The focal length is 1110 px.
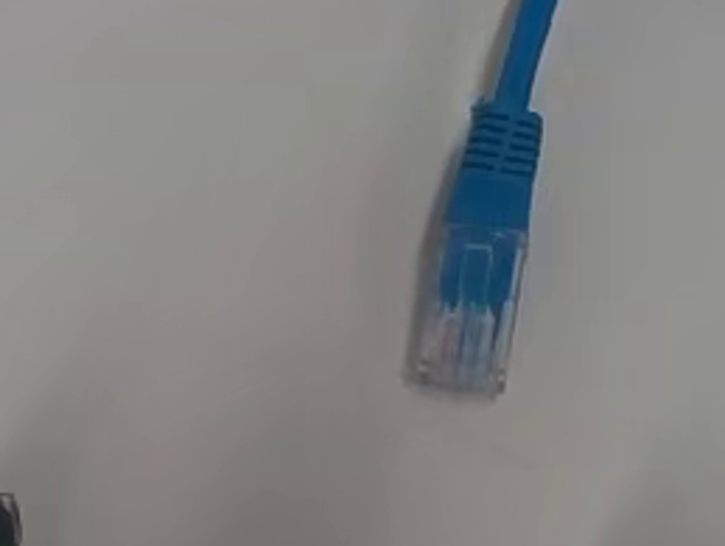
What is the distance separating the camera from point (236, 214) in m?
0.157

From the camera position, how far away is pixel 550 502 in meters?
0.142

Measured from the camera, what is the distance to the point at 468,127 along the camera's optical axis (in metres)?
0.171

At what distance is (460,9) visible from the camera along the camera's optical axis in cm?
18.1

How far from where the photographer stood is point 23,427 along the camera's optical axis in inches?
5.36

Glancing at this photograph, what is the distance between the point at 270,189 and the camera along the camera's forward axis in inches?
6.31

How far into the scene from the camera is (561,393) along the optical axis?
0.150 metres

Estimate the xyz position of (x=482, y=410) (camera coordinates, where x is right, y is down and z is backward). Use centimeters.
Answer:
(1.6, 1.8, -14.7)

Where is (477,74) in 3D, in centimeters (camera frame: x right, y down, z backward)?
(1.7, -3.0, -17.6)

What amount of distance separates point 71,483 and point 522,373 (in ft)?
0.201

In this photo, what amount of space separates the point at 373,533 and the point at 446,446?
16 mm

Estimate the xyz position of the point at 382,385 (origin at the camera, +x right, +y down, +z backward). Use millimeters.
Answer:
(3, 15, -147)

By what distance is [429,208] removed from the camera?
0.163 m

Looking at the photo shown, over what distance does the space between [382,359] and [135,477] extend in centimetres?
3.7

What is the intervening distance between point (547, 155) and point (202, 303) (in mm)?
57

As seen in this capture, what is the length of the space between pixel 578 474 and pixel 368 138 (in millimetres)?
58

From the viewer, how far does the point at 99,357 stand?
5.64 inches

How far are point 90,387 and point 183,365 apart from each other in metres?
0.012
